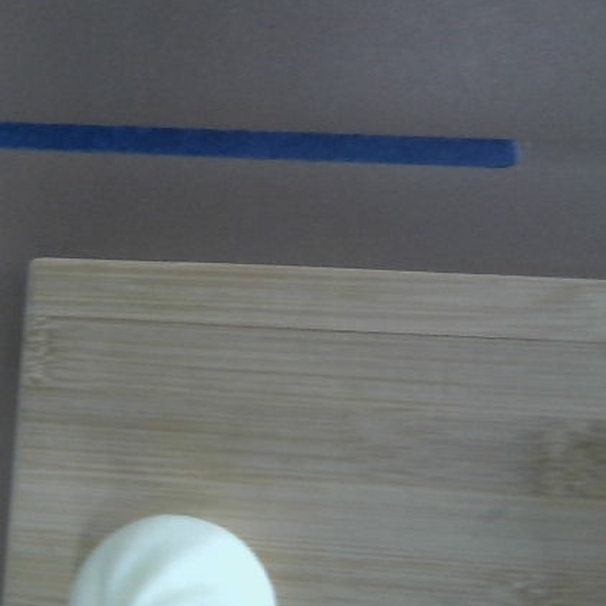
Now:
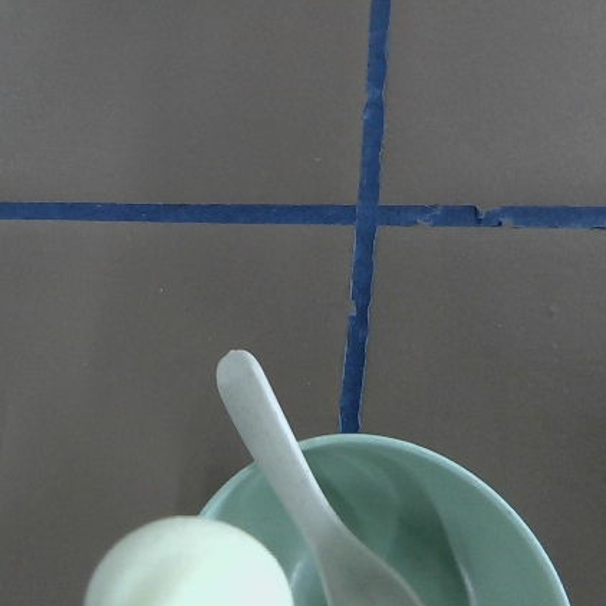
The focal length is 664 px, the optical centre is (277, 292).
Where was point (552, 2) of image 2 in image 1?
out of view
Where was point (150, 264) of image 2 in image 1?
out of view
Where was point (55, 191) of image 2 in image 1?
out of view
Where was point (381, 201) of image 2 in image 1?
out of view
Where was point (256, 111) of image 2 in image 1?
out of view
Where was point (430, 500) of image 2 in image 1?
out of view
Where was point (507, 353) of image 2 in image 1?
out of view
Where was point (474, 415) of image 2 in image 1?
out of view
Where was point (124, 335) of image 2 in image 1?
out of view
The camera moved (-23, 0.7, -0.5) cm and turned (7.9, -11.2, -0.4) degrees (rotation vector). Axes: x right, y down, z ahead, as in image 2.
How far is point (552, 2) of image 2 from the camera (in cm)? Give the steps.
Same point in image 1: out of view, so can't triangulate
Depth by eye ≈ 30.9 cm
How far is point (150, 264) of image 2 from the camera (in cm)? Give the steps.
Same point in image 1: out of view, so can't triangulate
Depth by eye ≈ 33.5 cm
